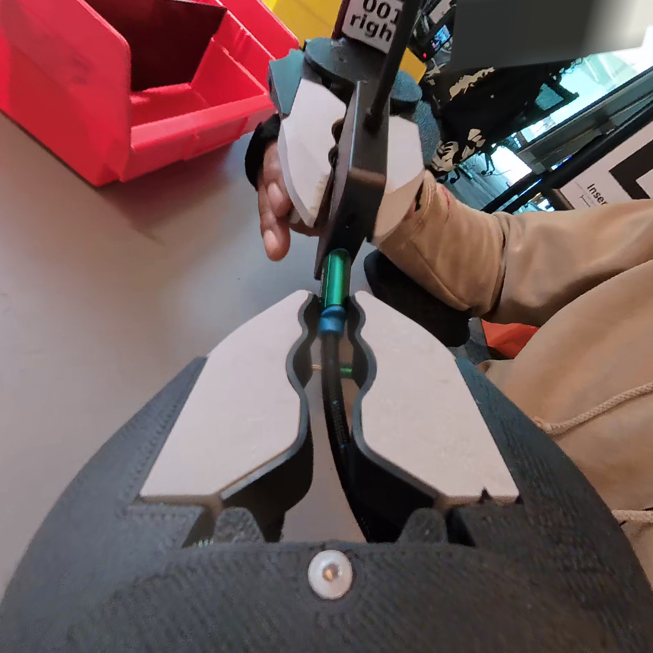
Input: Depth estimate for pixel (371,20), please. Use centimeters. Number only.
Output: 21.0
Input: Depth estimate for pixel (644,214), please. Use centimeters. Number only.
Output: 36.7
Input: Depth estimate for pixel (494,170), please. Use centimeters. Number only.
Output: 470.4
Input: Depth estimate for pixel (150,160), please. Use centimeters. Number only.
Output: 23.8
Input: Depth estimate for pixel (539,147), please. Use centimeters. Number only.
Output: 76.2
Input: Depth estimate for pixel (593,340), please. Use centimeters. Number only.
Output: 33.7
